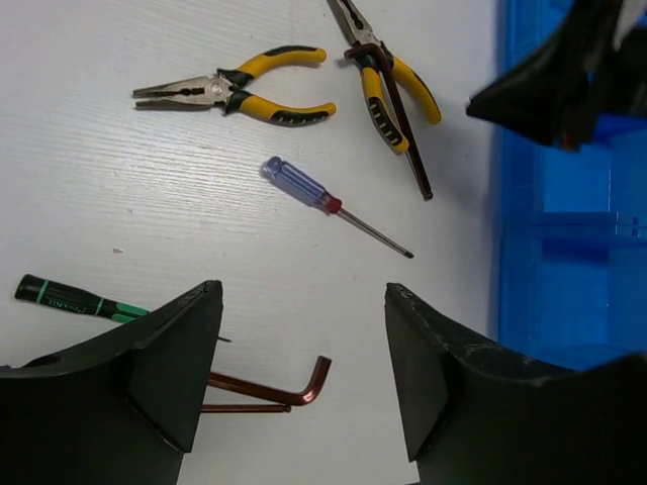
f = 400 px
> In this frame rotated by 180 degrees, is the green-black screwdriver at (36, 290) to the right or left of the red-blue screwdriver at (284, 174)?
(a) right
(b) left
(a) right
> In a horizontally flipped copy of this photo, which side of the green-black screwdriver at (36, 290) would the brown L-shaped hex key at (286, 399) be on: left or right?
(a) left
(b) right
(a) left
